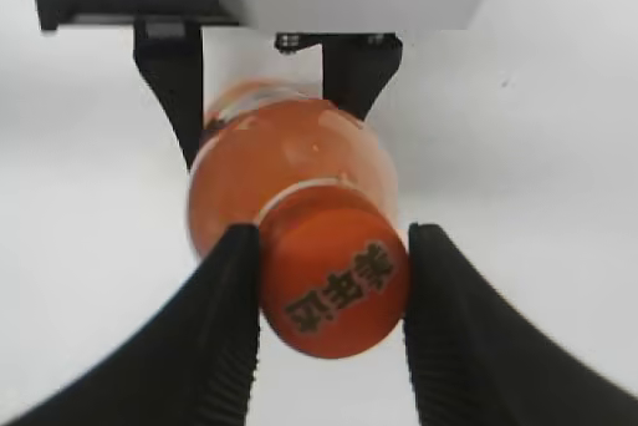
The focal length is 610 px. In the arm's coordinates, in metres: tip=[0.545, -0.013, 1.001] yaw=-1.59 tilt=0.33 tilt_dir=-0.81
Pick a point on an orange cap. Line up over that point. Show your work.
Orange cap: at (333, 285)
Where the gripper would land: (335, 274)
Offset right in the picture ~ -0.003 m
Offset up in the picture ~ 0.003 m
Picture right, in the arm's axes = (cos(yaw), sin(yaw)) = (cos(-1.59), sin(-1.59)) = (-0.019, -1.000)
Picture up, in the arm's axes = (-sin(yaw), cos(yaw)) = (1.000, -0.019)
Move = offset right * picture right + offset up * picture up = -0.003 * (-0.019, -1.000) + 0.003 * (1.000, -0.019) = (0.003, 0.003) m
Target = tip + move = (0.545, -0.013) + (0.003, 0.003) = (0.548, -0.010) m
Length of the move = sqrt(0.003**2 + 0.003**2) = 0.004 m
Lined up before the move (within 0.02 m)? 0.004 < 0.02, so yes
